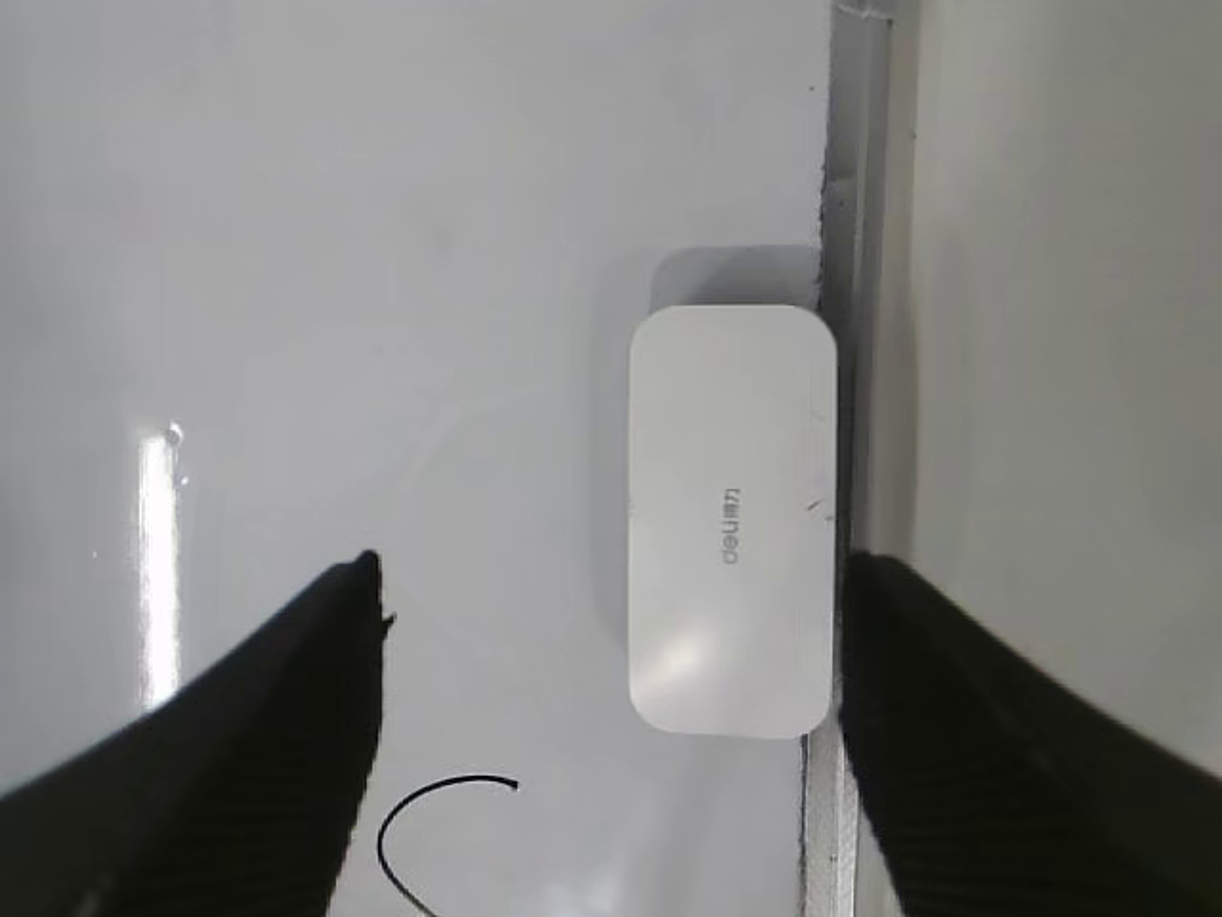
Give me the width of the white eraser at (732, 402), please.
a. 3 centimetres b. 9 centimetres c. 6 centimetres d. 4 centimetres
c. 6 centimetres
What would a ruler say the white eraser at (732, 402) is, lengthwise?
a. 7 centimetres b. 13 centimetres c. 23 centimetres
b. 13 centimetres
